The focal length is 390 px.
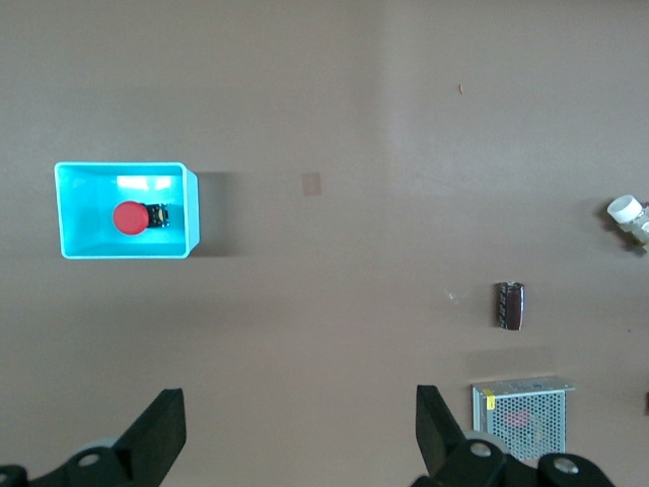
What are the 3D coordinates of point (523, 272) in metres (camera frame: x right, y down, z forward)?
(0.273, 0.034, 0.544)

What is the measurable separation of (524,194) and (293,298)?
345mm

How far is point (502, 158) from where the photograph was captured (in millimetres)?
524

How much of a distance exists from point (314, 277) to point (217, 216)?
0.152m

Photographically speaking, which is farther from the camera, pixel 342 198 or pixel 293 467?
pixel 293 467

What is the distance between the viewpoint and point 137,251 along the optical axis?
0.473 meters

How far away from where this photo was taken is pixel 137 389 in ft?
1.772

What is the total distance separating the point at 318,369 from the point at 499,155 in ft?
1.250

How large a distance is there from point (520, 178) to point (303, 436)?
0.470 meters

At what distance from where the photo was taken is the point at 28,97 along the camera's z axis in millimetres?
489

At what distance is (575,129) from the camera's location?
1.717ft

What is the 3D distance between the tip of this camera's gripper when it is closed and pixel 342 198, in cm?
38.0

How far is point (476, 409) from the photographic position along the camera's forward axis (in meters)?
0.555

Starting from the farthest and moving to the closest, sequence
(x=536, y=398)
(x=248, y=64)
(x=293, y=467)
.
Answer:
(x=293, y=467)
(x=536, y=398)
(x=248, y=64)

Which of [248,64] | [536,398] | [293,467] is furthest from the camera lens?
[293,467]

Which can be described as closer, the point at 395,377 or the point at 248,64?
the point at 248,64

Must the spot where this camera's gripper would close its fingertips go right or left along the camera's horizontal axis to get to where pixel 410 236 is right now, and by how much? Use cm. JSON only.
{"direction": "right", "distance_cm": 12.2}

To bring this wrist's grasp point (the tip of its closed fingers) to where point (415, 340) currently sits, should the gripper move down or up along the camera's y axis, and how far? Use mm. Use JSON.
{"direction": "down", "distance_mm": 67}

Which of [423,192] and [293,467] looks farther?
[293,467]

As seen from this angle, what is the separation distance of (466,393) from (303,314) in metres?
0.263

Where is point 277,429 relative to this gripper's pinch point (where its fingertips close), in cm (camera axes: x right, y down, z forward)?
(-6.1, 19.6, 39.2)

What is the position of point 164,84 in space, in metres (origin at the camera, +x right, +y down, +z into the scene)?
(-0.206, -0.206, 0.494)

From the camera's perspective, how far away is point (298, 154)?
0.512 m

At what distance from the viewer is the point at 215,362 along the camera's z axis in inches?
21.28

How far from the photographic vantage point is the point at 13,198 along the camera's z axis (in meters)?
0.502

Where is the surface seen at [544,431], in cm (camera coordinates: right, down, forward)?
(30.0, 25.5, 54.0)

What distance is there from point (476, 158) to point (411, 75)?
0.454ft
